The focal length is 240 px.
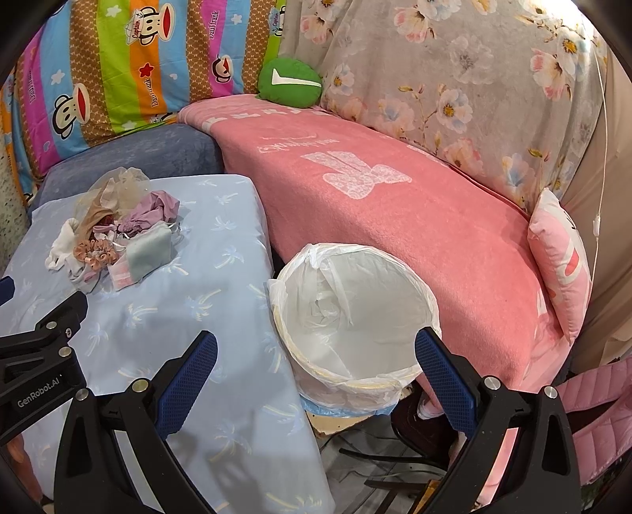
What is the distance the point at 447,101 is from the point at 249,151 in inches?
29.59

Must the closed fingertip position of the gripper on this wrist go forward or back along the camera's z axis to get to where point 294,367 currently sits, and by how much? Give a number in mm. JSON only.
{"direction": "forward", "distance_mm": 137}

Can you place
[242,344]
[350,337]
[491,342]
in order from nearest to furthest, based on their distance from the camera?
[242,344] < [491,342] < [350,337]

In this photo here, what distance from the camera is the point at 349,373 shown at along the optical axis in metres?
0.47

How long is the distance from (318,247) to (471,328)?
28.6 cm

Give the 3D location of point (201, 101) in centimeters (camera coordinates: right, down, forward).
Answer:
(-55.8, -78.8, 87.8)

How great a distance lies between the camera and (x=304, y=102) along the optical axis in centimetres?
107.6

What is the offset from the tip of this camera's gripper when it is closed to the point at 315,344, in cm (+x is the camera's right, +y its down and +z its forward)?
(-0.6, 13.7, 39.0)

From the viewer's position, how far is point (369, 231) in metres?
0.43

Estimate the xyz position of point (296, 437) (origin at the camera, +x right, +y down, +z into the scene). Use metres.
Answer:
(-0.022, 0.174, 0.204)

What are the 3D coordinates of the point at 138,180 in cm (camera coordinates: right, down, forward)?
(-33.9, -16.0, 35.0)

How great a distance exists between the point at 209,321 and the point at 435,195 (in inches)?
23.47

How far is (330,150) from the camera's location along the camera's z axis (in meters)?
0.65

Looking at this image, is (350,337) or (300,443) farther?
(350,337)

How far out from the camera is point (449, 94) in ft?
2.15

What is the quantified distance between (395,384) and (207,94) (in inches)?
51.05

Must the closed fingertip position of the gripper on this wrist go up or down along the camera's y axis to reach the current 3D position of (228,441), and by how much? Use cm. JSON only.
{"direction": "down", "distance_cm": 13.8}

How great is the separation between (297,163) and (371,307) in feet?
1.18

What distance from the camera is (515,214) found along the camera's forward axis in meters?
0.65

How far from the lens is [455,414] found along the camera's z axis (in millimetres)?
67

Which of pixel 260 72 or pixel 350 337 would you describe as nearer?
pixel 350 337

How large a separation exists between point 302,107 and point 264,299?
3.871 feet

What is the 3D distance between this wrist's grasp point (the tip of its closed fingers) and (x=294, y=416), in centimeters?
15.3

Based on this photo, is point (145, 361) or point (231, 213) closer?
point (145, 361)

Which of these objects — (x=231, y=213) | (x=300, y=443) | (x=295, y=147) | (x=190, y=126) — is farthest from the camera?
(x=190, y=126)

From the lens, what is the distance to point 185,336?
253 mm

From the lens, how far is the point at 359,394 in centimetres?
24.8
